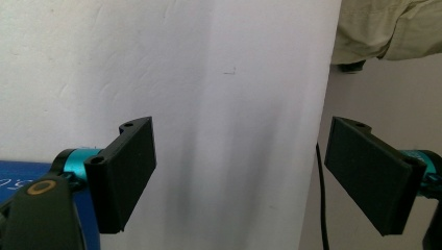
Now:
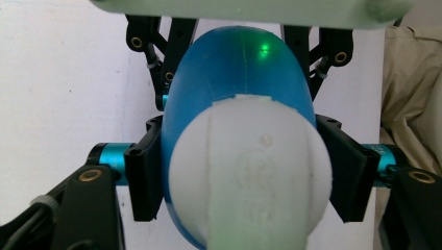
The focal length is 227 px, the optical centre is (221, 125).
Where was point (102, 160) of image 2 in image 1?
on the gripper
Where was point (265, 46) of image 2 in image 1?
out of view
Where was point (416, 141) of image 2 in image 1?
out of view
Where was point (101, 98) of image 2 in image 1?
out of view
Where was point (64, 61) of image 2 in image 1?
out of view
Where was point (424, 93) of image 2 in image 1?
out of view
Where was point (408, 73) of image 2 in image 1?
out of view
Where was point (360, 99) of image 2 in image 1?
out of view
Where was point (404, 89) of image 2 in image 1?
out of view
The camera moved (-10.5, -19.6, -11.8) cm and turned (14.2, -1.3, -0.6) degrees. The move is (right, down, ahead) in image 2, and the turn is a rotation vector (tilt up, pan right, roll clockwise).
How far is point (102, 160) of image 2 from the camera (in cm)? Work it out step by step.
Same point in image 1: it moves with the camera, so can't triangulate
Depth by eye ≈ 8.0 cm
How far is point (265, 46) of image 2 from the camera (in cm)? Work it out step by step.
Same point in image 1: out of view, so can't triangulate
Depth by eye ≈ 8.2 cm
